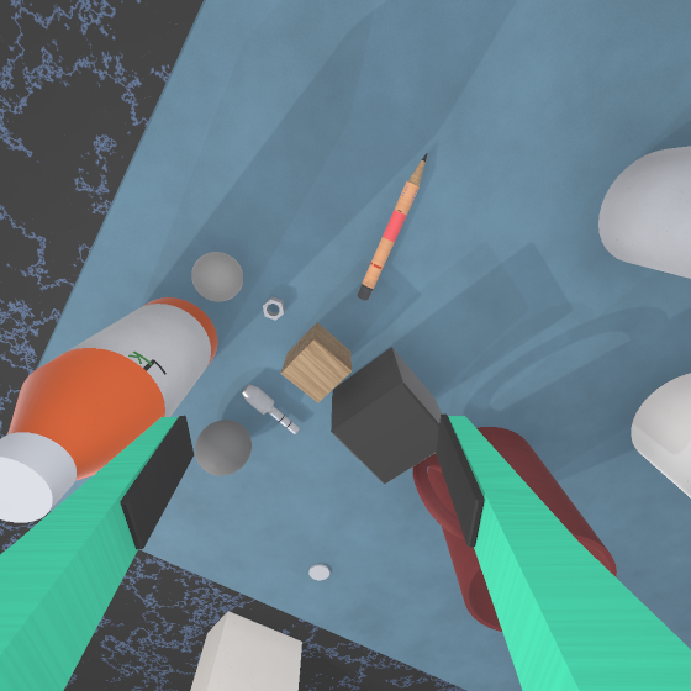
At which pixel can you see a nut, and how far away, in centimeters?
(269,312), 25.1 centimeters

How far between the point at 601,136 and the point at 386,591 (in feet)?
1.353

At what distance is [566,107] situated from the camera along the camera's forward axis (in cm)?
21.0

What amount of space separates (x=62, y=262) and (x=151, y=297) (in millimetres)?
900

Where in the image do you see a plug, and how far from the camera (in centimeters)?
[267,405], 27.0 centimeters

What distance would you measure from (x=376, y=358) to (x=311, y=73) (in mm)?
175

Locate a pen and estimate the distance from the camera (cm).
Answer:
(391, 232), 22.7 cm

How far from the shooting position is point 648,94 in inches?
8.19

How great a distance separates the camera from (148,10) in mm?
734

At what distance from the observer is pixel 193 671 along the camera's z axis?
160.9 cm

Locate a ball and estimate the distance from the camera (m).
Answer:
(217, 277), 0.215 m

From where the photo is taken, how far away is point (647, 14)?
0.194m

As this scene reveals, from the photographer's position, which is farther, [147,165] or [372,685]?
[372,685]

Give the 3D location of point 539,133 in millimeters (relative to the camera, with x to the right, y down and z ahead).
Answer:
(113, -123, 215)

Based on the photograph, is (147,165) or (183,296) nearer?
(147,165)

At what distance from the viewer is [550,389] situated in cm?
28.2

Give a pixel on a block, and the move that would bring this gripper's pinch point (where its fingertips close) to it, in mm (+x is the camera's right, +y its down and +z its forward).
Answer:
(317, 363), offset (-7, -18, 111)

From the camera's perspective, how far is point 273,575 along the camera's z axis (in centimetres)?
35.8

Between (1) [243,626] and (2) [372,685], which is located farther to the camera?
(2) [372,685]

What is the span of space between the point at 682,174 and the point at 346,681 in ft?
7.117

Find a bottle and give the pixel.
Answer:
(99, 401)

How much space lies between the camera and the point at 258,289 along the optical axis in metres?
0.248

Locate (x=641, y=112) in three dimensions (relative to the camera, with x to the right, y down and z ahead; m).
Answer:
(0.169, -0.133, 0.212)
